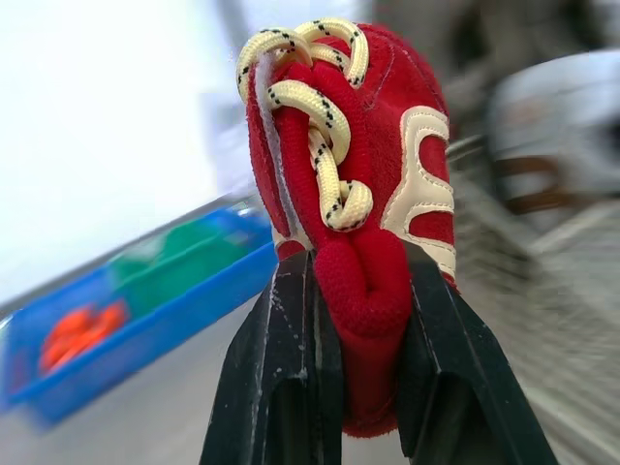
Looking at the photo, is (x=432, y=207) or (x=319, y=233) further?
(x=432, y=207)

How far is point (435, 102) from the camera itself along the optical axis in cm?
11.2

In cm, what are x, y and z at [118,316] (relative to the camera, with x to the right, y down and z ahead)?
(-22.4, 9.6, 43.5)

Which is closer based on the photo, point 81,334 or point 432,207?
point 432,207

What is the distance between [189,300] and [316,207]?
37.5 cm

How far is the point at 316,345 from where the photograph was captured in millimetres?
61

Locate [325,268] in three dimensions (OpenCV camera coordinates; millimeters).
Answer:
(2, 6, 66)

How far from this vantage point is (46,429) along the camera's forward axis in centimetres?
37.0

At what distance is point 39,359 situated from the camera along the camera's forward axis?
410mm

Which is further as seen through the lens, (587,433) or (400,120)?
(587,433)

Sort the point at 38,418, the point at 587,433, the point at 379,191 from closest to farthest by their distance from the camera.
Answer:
the point at 379,191 < the point at 587,433 < the point at 38,418

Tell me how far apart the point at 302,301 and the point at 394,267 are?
0.017 m

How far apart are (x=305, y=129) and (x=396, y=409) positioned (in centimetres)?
5.6

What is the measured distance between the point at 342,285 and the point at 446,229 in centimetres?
5.8

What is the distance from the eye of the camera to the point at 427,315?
0.062 metres

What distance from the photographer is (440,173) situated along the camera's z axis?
0.108 metres

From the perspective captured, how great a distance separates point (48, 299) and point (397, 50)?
1.759 ft

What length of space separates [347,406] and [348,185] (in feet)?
0.135

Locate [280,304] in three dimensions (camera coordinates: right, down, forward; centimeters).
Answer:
(-0.6, 1.2, 6.4)

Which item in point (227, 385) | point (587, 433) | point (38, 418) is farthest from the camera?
point (38, 418)

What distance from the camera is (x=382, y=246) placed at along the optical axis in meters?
0.068

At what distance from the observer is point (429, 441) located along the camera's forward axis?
0.203 feet

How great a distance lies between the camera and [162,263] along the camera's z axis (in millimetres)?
439
